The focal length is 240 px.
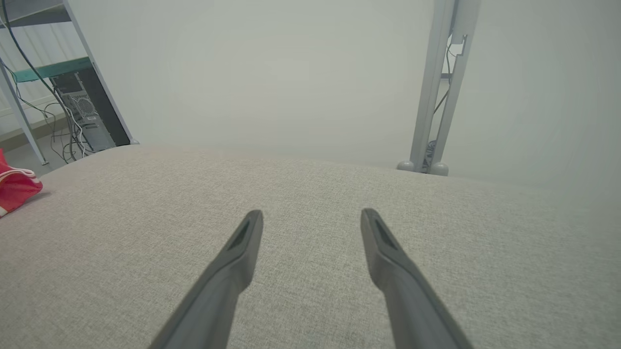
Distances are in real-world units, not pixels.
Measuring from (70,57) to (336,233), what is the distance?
3.330 meters

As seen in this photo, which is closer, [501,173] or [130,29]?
[501,173]

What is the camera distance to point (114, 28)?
693 mm

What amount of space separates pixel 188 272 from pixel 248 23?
0.570 meters

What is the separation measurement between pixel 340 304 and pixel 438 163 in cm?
53.3

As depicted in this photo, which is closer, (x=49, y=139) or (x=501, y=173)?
(x=501, y=173)

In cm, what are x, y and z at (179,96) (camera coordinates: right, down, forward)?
(-39.6, -23.4, 74.5)

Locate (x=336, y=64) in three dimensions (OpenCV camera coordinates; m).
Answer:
(0.055, -0.241, 0.556)

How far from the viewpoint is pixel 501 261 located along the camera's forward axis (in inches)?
7.25

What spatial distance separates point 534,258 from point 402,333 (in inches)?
7.82

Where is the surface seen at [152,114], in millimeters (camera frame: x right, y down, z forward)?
(-529, -201, 819)

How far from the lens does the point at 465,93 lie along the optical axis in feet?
1.645

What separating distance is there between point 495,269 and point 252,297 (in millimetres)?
184

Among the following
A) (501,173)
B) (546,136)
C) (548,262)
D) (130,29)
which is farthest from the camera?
(130,29)

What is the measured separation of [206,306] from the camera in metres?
0.060

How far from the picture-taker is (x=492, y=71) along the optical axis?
0.467 metres

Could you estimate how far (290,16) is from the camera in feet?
1.766

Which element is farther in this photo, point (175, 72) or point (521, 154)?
point (175, 72)

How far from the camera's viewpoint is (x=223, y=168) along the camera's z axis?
14.57 inches

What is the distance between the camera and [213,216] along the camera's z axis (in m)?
0.255

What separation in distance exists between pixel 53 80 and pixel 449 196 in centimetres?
194.6

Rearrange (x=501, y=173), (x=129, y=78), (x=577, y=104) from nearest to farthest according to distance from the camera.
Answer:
(x=577, y=104) → (x=501, y=173) → (x=129, y=78)

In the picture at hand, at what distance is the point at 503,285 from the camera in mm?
165
